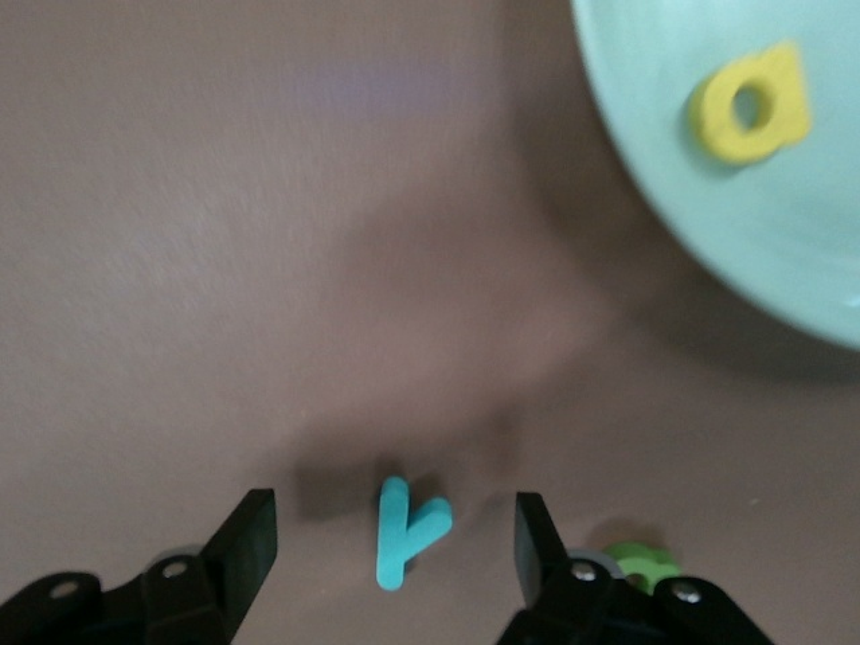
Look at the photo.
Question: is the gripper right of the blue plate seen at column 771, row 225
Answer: no

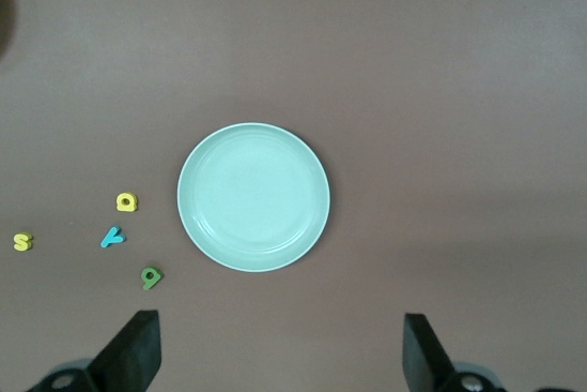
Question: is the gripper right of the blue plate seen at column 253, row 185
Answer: yes

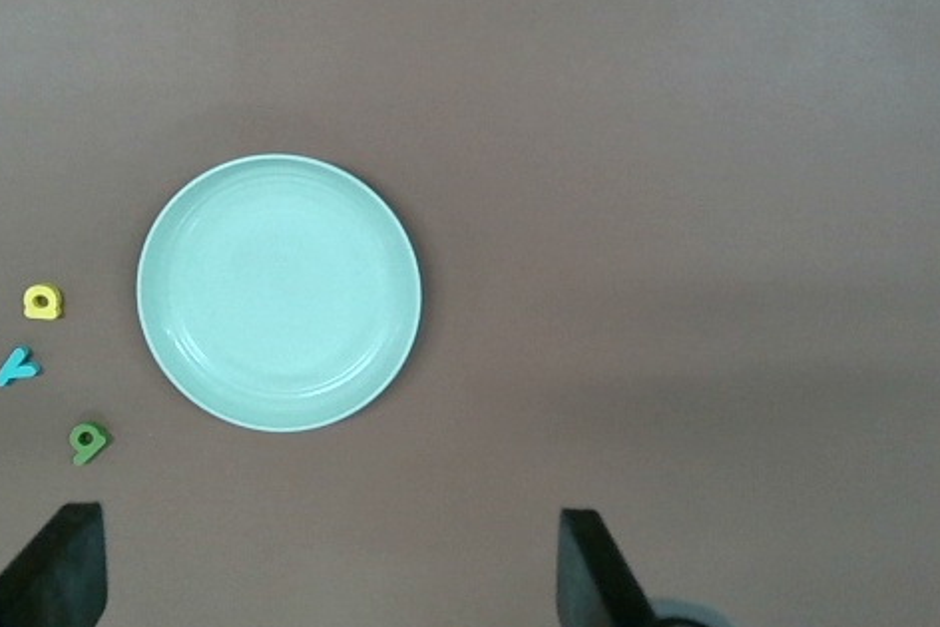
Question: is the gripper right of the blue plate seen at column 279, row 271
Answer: yes

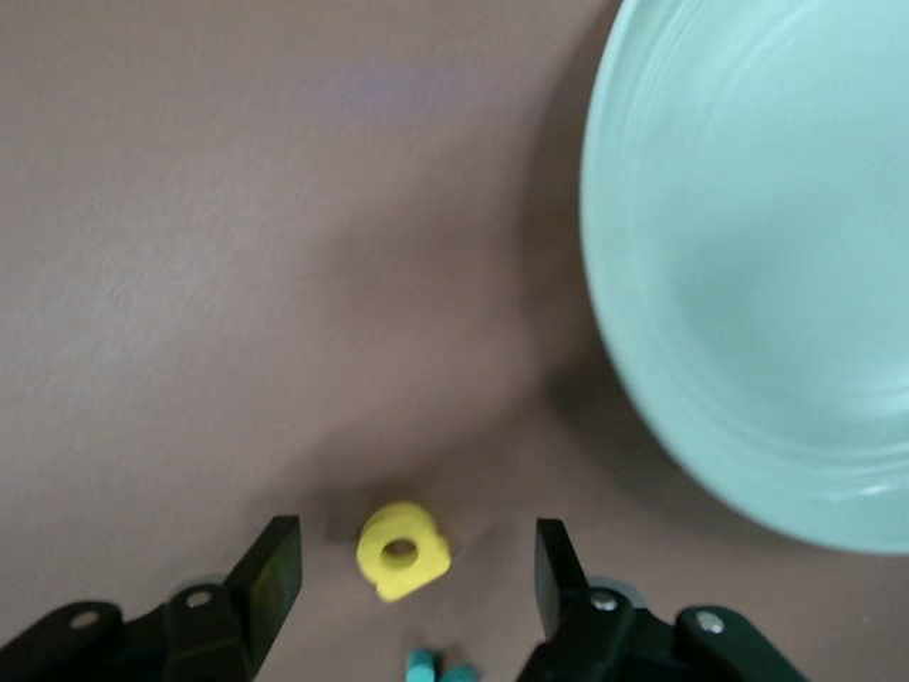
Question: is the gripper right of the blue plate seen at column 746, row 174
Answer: no

